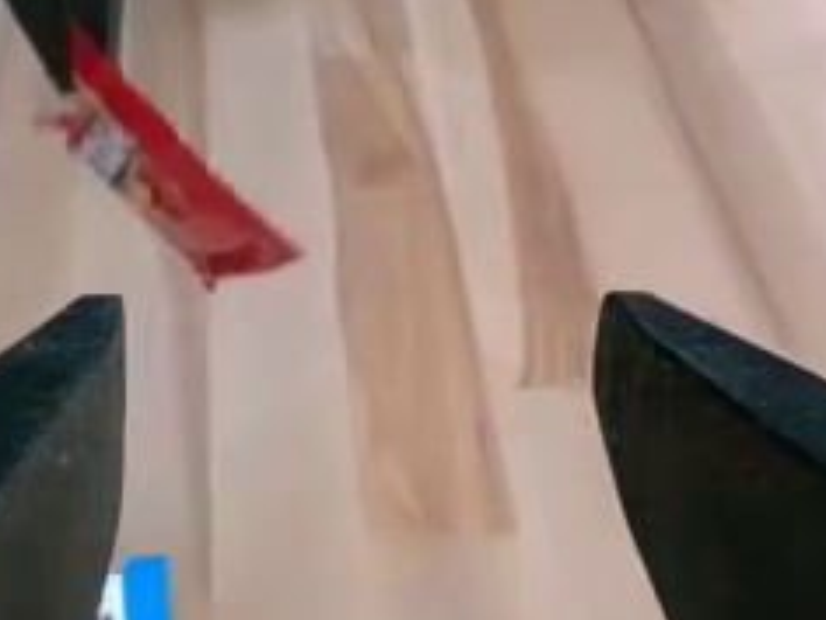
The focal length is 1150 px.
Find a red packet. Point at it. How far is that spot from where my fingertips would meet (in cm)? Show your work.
Where the fingertips would meet: at (392, 354), depth ≈ 10.9 cm
Red packet: at (124, 138), depth ≈ 23.7 cm
Ahead = object depth − fingertip depth = 23.7 − 10.9 = 12.8 cm
Right of the fingertips ≈ -4.3 cm
Down from the fingertips ≈ -2.3 cm
Straight-line distance = √(ahead² + right² + down²) = √(12.8² + (-4.3)² + (-2.3)²) = 13.7 cm
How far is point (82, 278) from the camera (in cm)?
38.8
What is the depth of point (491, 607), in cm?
30.4
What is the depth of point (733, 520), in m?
0.082
